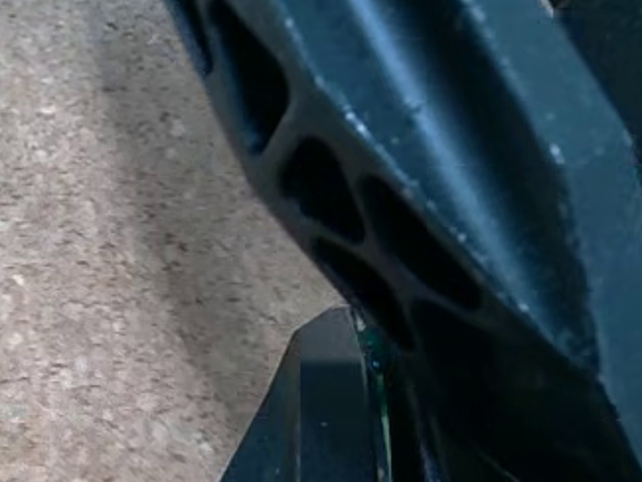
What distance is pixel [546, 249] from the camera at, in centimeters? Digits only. 5.7
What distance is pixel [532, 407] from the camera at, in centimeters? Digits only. 6.2
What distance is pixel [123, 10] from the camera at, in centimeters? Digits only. 18.3
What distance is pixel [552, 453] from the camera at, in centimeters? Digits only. 6.4
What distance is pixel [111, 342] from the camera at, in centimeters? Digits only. 13.9
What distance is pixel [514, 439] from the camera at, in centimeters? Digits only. 6.6
